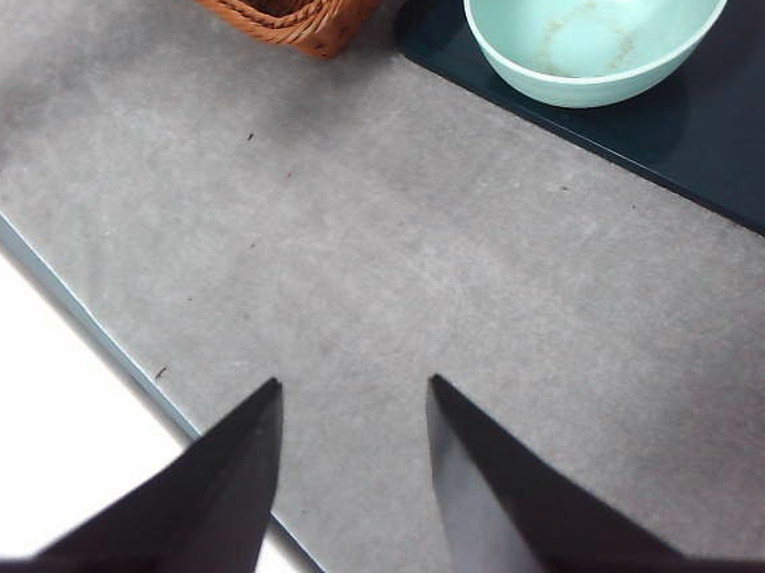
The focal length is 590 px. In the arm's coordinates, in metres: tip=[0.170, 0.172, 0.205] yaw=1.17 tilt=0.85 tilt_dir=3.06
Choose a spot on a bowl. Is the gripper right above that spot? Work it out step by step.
Bowl: pixel (584, 23)
Spot straight below the gripper: (482, 468)
Gap right in the picture ≈ 0.079 m
Gap up in the picture ≈ 0.237 m
Picture right, in the arm's axes = (cos(yaw), sin(yaw)) = (cos(1.17), sin(1.17)) = (0.390, 0.921)
Picture up, in the arm's axes = (-sin(yaw), cos(yaw)) = (-0.921, 0.390)
Move = gap right × picture right + gap up × picture up = 0.079 × (0.390, 0.921) + 0.237 × (-0.921, 0.390) = (-0.187, 0.165) m
Target = tip + move = (0.170, 0.172) + (-0.187, 0.165) = (-0.017, 0.337) m
Length of the move = √((-0.187)² + 0.165²) = 0.249 m
Lined up (within 0.02 m)? 0.249 ≥ 0.02, so no
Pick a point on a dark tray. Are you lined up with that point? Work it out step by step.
Dark tray: pixel (690, 135)
Spot straight below the gripper: (482, 468)
Gap right in the picture ≈ 0.118 m
Gap up in the picture ≈ 0.157 m
Picture right, in the arm's axes = (cos(yaw), sin(yaw)) = (cos(1.17), sin(1.17)) = (0.390, 0.921)
Picture up, in the arm's axes = (-sin(yaw), cos(yaw)) = (-0.921, 0.390)
Move = gap right × picture right + gap up × picture up = 0.118 × (0.390, 0.921) + 0.157 × (-0.921, 0.390) = (-0.099, 0.170) m
Target = tip + move = (0.170, 0.172) + (-0.099, 0.170) = (0.071, 0.342) m
Length of the move = √((-0.099)² + 0.170²) = 0.197 m
Lined up (within 0.02 m)? 0.197 ≥ 0.02, so no
